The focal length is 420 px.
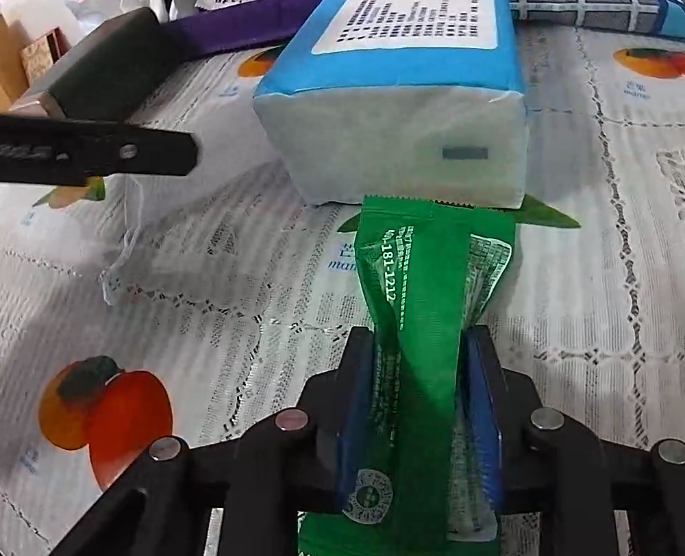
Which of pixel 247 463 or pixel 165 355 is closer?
pixel 247 463

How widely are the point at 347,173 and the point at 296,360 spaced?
0.067 m

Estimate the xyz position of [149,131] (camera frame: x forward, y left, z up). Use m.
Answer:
(0.148, 0.079, 0.054)

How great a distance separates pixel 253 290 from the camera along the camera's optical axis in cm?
15.4

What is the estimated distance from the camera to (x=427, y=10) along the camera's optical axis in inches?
5.24

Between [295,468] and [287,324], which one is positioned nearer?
[295,468]

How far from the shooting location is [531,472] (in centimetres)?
6.6

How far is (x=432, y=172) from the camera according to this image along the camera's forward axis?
13.8 centimetres

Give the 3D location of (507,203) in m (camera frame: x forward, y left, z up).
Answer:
(0.142, -0.059, 0.026)

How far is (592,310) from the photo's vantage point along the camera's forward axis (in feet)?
0.377

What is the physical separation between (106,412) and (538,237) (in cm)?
17.6

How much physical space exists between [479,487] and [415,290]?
0.059 meters

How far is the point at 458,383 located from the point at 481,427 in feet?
0.081

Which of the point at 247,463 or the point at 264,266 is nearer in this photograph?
the point at 247,463

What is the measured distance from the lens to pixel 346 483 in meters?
0.072

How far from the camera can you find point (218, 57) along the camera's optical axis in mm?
286

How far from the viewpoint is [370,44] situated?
0.411 feet

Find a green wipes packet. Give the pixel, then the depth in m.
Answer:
[424,295], 0.120 m

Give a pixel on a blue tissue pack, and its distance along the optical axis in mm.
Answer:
(407, 76), 112 mm
